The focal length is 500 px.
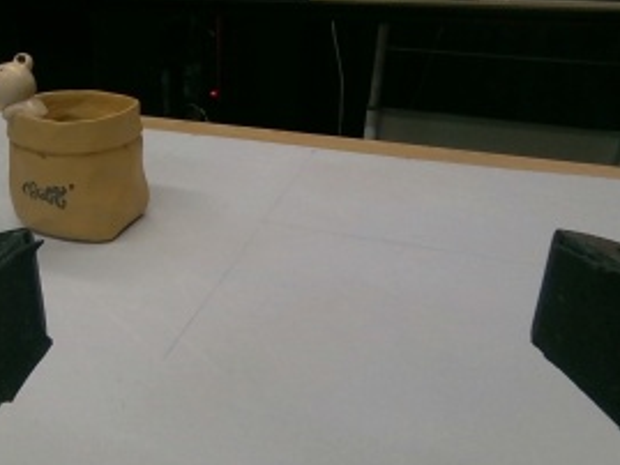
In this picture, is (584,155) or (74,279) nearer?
(74,279)

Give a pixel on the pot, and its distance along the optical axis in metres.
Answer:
[77,166], 0.266 metres

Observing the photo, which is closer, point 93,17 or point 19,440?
point 19,440

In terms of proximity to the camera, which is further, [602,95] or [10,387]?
[602,95]

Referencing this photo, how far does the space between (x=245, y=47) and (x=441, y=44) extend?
729 mm

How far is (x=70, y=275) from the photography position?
0.262 m

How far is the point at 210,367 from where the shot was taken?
8.30 inches

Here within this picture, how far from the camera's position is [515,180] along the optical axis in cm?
41.6

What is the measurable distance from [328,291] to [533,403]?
0.341 ft

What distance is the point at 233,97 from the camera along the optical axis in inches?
82.78

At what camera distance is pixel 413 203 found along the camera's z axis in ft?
1.207

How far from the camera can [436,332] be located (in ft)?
0.800

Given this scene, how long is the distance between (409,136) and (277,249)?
154.0cm

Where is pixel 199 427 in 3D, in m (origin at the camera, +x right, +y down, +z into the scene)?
(-0.041, 0.073, 0.184)

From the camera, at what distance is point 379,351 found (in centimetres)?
22.9

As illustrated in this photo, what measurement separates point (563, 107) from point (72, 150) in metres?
1.693

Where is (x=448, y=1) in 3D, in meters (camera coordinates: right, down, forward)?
(0.293, -0.498, 1.117)

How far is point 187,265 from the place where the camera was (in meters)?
0.278
